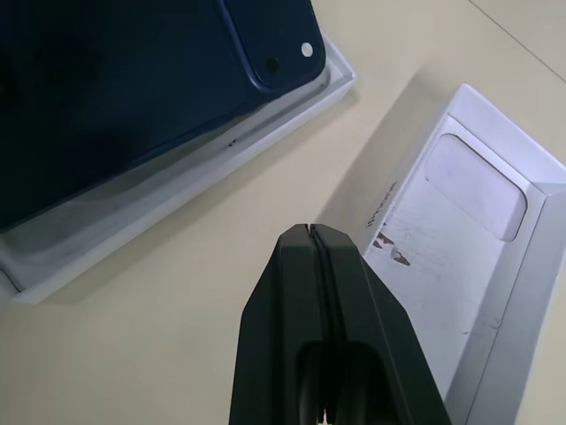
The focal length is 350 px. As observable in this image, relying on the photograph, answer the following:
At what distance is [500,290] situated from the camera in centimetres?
18.9

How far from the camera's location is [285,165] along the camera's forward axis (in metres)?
0.17

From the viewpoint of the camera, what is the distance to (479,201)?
20.0 cm

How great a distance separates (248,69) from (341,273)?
0.366 feet

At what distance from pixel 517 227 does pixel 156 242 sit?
202 mm

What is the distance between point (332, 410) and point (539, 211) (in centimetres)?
21.3

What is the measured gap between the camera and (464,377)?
170 mm

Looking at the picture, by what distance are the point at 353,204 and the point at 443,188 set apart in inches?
2.29

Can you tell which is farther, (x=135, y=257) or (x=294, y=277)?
(x=135, y=257)

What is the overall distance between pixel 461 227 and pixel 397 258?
0.154 feet

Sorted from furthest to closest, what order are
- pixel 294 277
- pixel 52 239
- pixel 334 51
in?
1. pixel 334 51
2. pixel 52 239
3. pixel 294 277

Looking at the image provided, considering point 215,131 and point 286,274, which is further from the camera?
point 215,131

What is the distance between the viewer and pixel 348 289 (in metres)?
0.07

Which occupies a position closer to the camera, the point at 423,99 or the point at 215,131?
the point at 215,131

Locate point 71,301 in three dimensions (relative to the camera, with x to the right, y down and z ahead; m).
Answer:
(-0.080, 0.035, 0.133)

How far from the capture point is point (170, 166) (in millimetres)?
154

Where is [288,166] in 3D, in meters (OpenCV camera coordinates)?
(0.005, -0.023, 0.173)

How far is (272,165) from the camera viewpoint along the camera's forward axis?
170 mm

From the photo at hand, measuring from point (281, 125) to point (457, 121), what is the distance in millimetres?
106

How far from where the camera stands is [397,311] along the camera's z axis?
0.215ft

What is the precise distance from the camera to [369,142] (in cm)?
18.9

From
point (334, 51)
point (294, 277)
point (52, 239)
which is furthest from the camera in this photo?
point (334, 51)

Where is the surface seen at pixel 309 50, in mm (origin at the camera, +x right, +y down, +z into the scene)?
(14, -74, 160)
